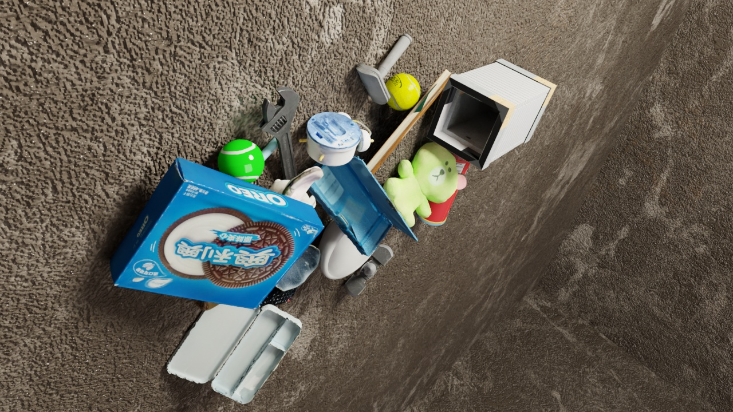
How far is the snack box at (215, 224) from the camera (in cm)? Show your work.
Edge pixels: (138, 215), (288, 270)
Physical size parallel to the image plane: about 23.1 cm
Apparent size = sqrt((288 - 138)^2 + (270 - 215)^2) = 160 px
Focal length: about 530 px
Distance from the camera = focal length * physical size / apparent size = 530 * 23.1 / 160 = 76.5 cm
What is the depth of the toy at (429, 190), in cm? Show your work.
Edge pixels: (392, 203), (455, 159)
Physical size parallel to the image plane: about 17.3 cm
Apparent size = sqrt((455 - 392)^2 + (203 - 159)^2) = 77 px
Distance from the camera = focal length * physical size / apparent size = 530 * 17.3 / 77 = 119.1 cm
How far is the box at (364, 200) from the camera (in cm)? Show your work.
Edge pixels: (318, 164), (417, 240)
Physical size parallel to the image plane: about 22.8 cm
Apparent size = sqrt((417 - 318)^2 + (240 - 164)^2) = 125 px
Distance from the camera = focal length * physical size / apparent size = 530 * 22.8 / 125 = 96.7 cm
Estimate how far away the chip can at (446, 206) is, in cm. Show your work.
Edge pixels: (465, 160), (431, 225)
Physical size parallel to the image plane: about 18.1 cm
Apparent size = sqrt((465 - 431)^2 + (225 - 160)^2) = 73 px
Distance from the camera = focal length * physical size / apparent size = 530 * 18.1 / 73 = 131.4 cm
